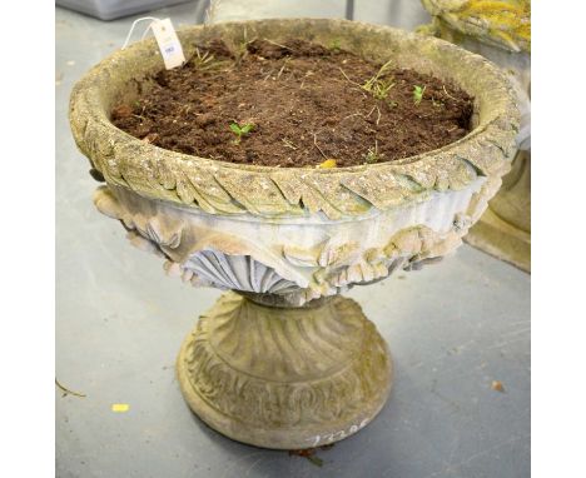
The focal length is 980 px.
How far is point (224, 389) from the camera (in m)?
1.36
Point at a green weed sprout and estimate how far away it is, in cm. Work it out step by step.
Position in the image: (378, 83)
Endpoints: (373, 95), (391, 60)
Size in the image = √((391 − 373)² + (95 − 60)²) = 39 px
Real size ≈ 5.1 cm
Depth = focal length × real size ÷ size in the image = 980 × 5.1 ÷ 39 = 128.2 cm
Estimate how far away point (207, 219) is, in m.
1.06
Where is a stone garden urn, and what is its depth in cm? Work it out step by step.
Position in the image: (292, 237)
Endpoints: (183, 394), (431, 38)
Size in the image = √((431 − 183)² + (394 − 38)²) = 434 px
Real size ≈ 49.7 cm
Depth = focal length × real size ÷ size in the image = 980 × 49.7 ÷ 434 = 112.2 cm
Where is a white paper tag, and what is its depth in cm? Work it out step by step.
Position in the image: (168, 43)
Endpoints: (159, 20), (177, 65)
Size in the image = √((177 − 159)² + (65 − 20)²) = 48 px
Real size ≈ 6.6 cm
Depth = focal length × real size ÷ size in the image = 980 × 6.6 ÷ 48 = 134.8 cm
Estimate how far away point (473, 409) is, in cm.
140.3
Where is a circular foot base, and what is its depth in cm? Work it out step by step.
Position in the image: (284, 371)
Endpoints: (177, 368), (390, 376)
Size in the image = √((390 − 177)² + (376 − 368)²) = 213 px
Real size ≈ 29.7 cm
Depth = focal length × real size ÷ size in the image = 980 × 29.7 ÷ 213 = 136.6 cm
